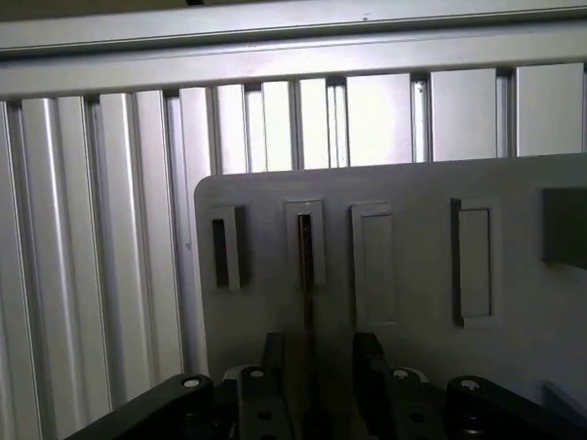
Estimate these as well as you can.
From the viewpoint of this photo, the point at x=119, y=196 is 19 centimeters away.
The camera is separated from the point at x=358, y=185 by 18 centimeters.
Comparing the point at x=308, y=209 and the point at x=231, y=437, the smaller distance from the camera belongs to the point at x=231, y=437.
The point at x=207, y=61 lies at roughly 18 centimeters from the camera.
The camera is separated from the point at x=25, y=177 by 19 centimeters.
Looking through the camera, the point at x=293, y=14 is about 18 centimeters away.
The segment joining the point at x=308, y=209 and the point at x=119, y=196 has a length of 10 centimeters.
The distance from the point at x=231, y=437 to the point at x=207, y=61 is 16 centimeters.
